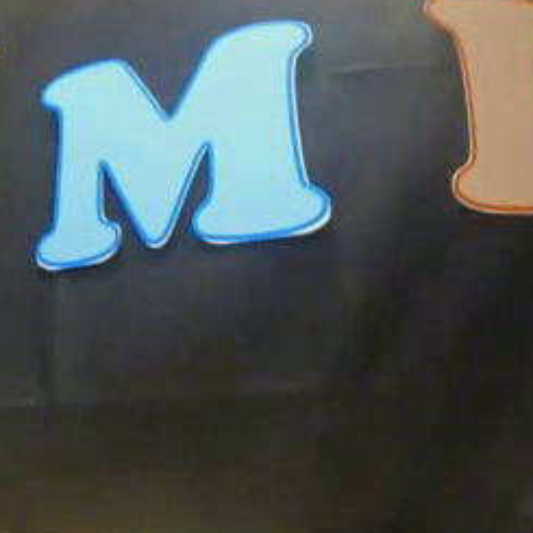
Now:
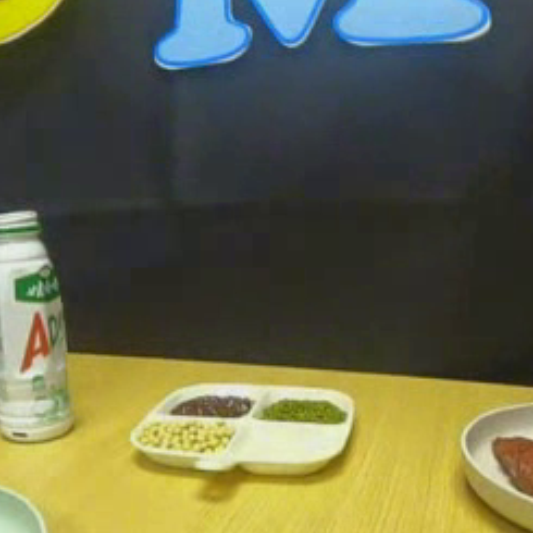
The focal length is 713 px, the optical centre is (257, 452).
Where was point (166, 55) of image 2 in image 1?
[46, 255]
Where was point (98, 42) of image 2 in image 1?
out of view
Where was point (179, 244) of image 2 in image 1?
[61, 434]
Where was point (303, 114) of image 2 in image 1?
[168, 312]
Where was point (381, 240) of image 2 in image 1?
[240, 425]
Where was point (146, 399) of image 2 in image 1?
out of view
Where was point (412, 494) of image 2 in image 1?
out of view
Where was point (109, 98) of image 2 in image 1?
out of view
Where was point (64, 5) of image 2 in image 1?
out of view
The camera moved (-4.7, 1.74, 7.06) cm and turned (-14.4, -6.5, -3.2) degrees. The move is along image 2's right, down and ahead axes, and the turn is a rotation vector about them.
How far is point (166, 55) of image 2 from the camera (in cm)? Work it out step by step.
Same point in image 1: (46, 255)
Lens distortion: too large to triangulate
Depth ≈ 65.6 cm
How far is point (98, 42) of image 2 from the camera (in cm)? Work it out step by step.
Same point in image 1: out of view, so can't triangulate
Depth ≈ 67.6 cm
